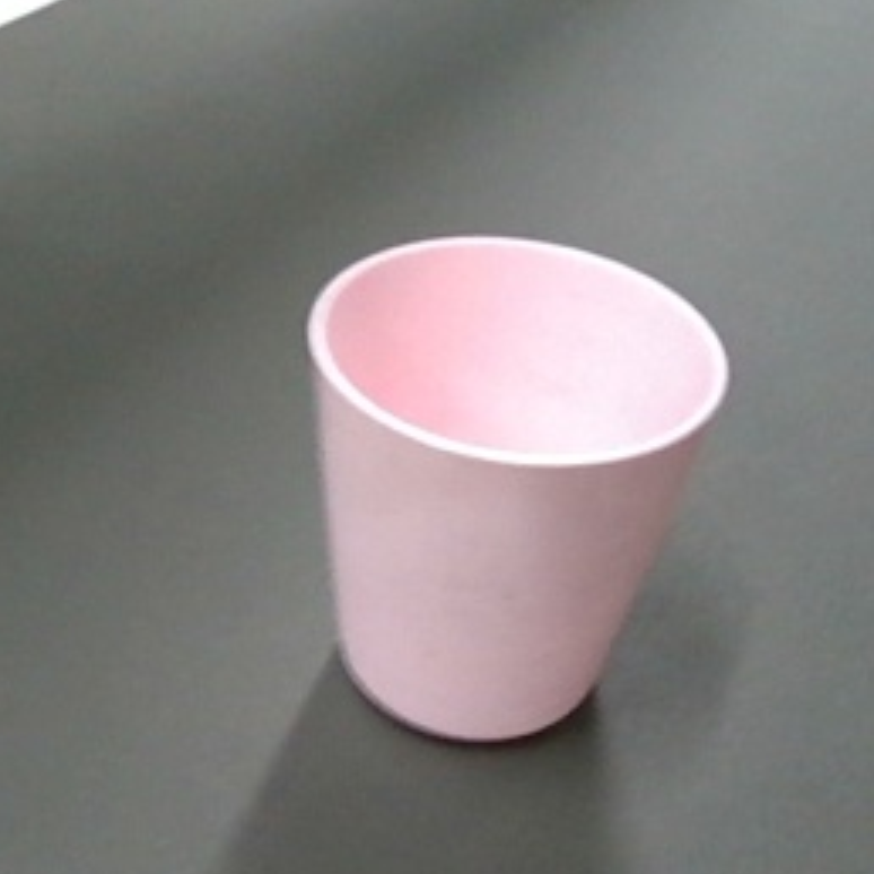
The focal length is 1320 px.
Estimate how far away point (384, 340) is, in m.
0.266
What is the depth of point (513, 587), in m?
0.234
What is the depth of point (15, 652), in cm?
27.8
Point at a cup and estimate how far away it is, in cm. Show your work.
Pixel: (516, 387)
Opposite edges: (507, 239), (552, 721)
Apparent size = √((552 − 507)² + (721 − 239)²) = 484 px
Actual size ≈ 9.9 cm
Depth = focal length × actual size ÷ apparent size = 1320 × 9.9 ÷ 484 = 27.0 cm
